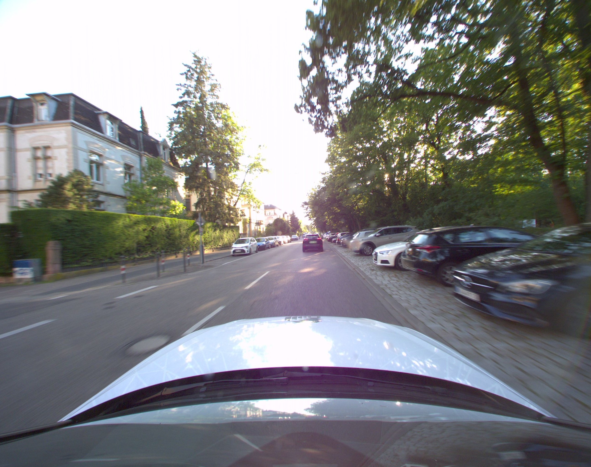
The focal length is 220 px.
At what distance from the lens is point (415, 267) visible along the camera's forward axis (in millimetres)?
5862

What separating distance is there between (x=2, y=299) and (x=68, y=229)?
3748mm

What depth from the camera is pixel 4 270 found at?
9534mm

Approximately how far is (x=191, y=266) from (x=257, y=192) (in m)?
24.7

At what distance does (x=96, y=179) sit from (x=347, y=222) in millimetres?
38953

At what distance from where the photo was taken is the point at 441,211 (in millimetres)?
17781

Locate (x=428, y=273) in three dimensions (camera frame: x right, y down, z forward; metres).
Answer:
(3.29, 1.05, 5.63)

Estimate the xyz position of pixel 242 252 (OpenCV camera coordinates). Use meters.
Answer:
(-4.73, 1.63, 18.23)

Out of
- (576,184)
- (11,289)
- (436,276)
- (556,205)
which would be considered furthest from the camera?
(576,184)

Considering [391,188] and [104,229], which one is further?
[391,188]

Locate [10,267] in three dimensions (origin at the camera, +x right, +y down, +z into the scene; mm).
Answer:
(-12409, 1499, 9496)

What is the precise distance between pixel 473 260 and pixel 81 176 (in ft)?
64.8

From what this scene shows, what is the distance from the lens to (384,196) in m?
21.9

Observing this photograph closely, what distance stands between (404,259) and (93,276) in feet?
46.4

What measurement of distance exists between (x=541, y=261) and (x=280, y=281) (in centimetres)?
594

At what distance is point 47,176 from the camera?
16.7m

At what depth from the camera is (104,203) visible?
18.6m

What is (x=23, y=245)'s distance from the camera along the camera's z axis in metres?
9.92

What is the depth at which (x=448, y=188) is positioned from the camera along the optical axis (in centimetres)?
1835

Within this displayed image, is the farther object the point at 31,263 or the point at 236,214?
the point at 236,214

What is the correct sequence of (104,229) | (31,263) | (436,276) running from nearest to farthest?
1. (436,276)
2. (31,263)
3. (104,229)

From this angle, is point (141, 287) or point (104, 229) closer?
point (141, 287)

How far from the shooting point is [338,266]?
10.3m
